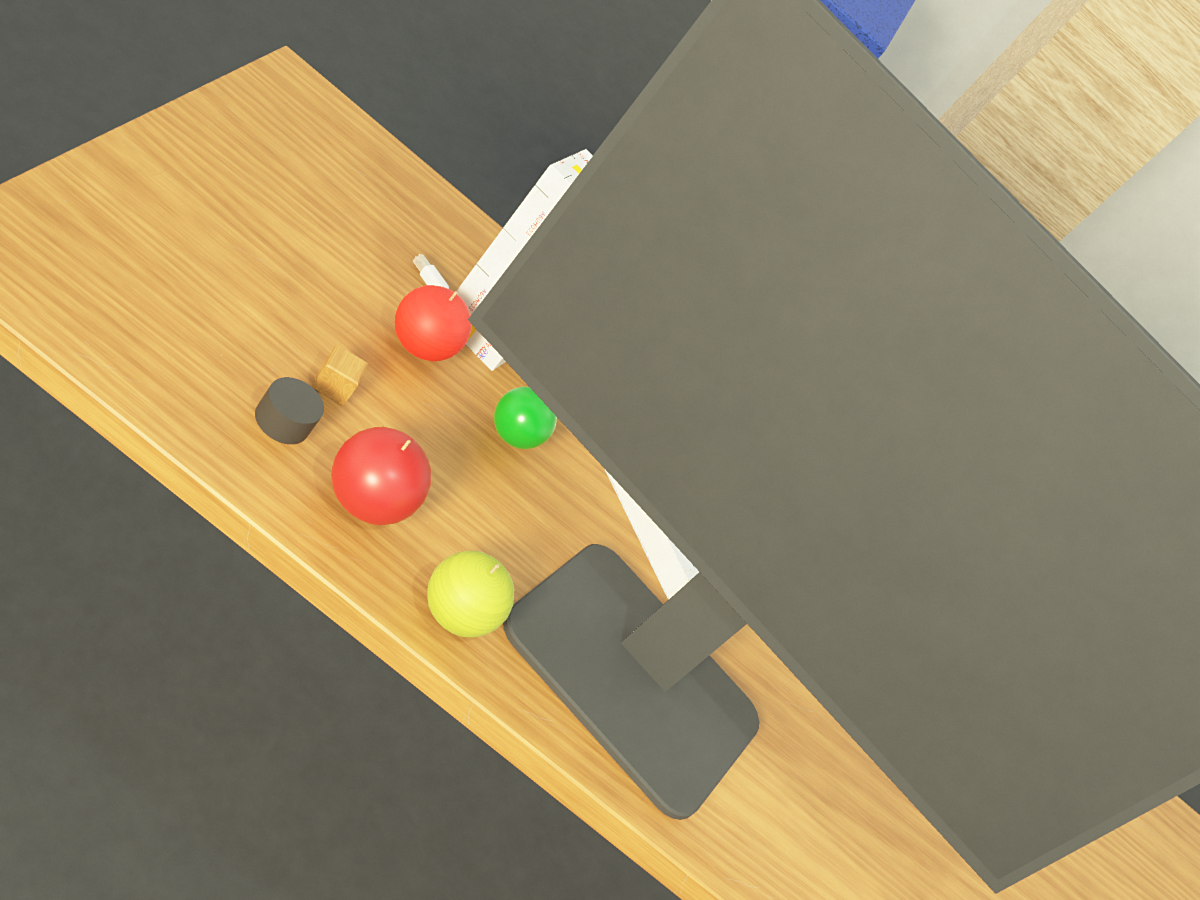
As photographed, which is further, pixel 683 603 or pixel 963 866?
pixel 963 866

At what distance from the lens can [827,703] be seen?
1.03 m

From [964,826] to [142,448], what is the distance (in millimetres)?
678

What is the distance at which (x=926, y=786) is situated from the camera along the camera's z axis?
1.01 metres

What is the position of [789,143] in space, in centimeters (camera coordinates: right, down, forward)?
(12.7, -20.5, 88.7)

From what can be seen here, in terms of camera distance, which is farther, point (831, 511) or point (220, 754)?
point (220, 754)

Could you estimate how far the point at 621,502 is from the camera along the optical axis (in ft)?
4.11

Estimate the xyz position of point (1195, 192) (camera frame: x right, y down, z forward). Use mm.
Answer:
(1640, -709, 3660)

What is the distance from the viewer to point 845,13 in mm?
2398

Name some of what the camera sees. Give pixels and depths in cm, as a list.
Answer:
- monitor [860,452]: 94.0 cm
- ball [523,419]: 117.4 cm

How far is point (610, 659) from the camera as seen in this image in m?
1.10

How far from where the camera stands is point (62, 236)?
3.457 feet

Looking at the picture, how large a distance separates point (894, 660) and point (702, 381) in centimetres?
25.1

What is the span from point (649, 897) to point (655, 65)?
245.6cm

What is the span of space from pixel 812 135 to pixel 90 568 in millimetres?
1183

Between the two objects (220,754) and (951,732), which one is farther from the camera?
(220,754)

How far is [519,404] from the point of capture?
46.34 inches

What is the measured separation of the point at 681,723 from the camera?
1104 millimetres
